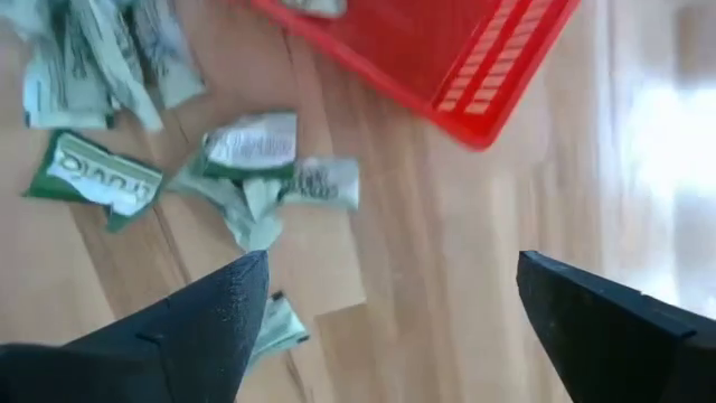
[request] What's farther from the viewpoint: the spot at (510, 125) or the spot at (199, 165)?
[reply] spot at (510, 125)
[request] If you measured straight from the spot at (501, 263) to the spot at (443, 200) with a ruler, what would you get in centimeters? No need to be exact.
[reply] 6
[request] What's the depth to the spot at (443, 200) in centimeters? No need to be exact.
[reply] 22
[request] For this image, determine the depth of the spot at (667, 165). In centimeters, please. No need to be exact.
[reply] 25
